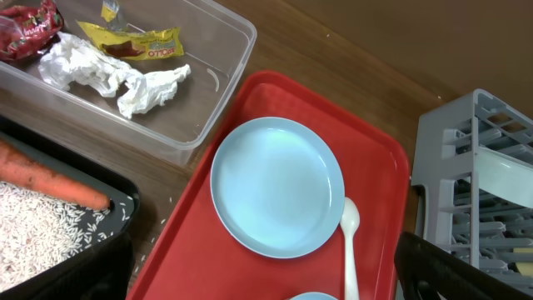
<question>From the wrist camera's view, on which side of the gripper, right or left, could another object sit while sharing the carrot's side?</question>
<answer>left</answer>
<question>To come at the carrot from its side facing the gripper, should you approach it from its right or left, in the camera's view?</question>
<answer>right</answer>
